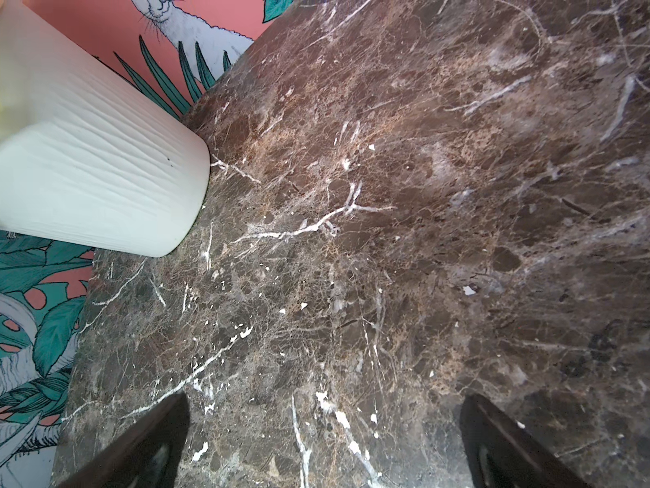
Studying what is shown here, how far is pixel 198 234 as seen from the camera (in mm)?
423

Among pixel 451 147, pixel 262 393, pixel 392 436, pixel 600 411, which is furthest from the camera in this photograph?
pixel 262 393

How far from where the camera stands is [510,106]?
0.214 metres

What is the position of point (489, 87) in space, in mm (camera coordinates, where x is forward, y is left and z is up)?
(227, -134, 119)

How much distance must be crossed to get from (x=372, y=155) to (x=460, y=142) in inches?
3.13

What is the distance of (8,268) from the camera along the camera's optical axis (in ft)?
1.941

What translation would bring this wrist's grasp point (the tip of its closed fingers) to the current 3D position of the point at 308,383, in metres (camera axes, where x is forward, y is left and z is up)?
(0.155, 0.013, -0.067)

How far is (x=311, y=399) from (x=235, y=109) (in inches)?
16.80

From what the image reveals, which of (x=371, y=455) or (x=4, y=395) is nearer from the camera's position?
(x=371, y=455)

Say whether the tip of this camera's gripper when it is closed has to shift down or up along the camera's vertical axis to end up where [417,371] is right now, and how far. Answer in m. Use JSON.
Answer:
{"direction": "down", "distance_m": 0.035}

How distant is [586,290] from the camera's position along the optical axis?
16.1 cm

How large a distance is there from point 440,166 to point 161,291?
441 mm

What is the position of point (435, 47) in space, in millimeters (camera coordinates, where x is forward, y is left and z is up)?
(267, -105, 174)

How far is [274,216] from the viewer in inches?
13.16

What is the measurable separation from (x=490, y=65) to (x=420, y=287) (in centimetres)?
18.2

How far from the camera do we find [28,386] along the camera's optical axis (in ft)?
1.810

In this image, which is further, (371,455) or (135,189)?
(135,189)

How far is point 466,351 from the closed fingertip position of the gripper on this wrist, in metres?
0.137

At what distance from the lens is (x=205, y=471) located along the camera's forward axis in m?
0.288

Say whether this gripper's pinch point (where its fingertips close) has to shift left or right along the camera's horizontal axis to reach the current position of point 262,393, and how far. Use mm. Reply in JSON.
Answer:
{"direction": "left", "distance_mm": 62}

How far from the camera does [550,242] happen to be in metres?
0.177

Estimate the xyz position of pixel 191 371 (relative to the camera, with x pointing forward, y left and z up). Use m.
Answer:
(0.346, 0.172, -0.155)

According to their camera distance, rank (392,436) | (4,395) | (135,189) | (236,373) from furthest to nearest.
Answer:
(4,395), (135,189), (236,373), (392,436)

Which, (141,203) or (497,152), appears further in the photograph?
(141,203)

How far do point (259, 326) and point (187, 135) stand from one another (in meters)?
0.323

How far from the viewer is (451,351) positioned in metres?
0.191

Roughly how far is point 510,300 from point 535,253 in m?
0.033
